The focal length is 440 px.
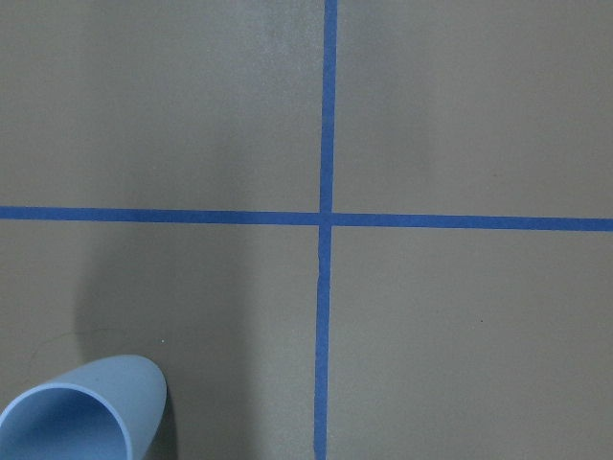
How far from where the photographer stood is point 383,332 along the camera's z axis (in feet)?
1.154

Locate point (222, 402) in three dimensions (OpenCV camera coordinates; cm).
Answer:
(-6.7, 13.8, 35.0)

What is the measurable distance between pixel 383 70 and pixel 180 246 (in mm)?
213

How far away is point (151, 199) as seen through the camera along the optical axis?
348 millimetres

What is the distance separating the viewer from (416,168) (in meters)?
0.351

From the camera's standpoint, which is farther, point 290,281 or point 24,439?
point 290,281

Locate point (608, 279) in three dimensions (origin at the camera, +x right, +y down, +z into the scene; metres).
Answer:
(0.243, 0.041, 0.355)

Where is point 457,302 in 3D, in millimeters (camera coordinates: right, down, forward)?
(120, 59, 353)

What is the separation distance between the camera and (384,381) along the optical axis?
35.2 centimetres

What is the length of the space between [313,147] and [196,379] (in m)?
0.206

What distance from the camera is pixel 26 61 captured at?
345 millimetres

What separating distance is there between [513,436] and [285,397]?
0.186 metres

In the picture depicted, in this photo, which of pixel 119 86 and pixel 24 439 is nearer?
pixel 24 439

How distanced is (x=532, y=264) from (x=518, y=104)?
128mm

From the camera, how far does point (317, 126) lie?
0.350 meters

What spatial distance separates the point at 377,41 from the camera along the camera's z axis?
35.0 cm

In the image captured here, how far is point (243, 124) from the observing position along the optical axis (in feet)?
1.144

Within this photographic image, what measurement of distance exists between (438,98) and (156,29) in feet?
0.750

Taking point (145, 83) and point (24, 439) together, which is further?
point (145, 83)

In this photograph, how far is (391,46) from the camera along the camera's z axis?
35.0cm

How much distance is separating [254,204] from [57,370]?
20.3 centimetres
